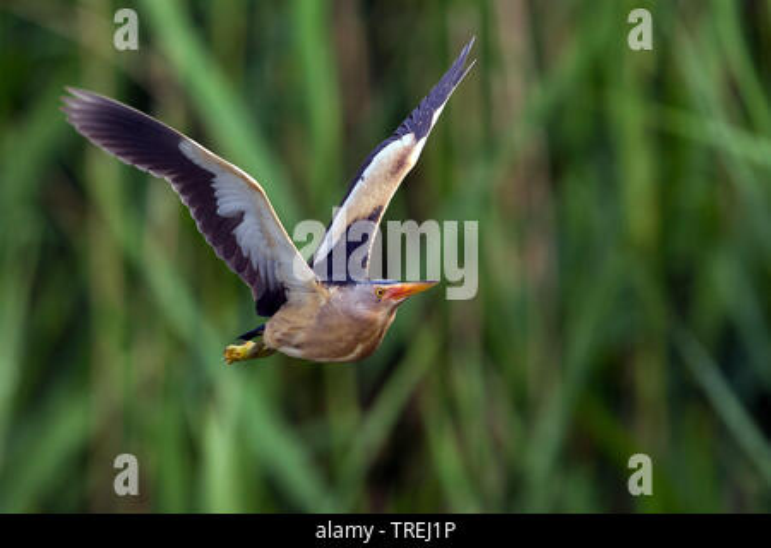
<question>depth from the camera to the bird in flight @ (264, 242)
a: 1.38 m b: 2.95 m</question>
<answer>a</answer>
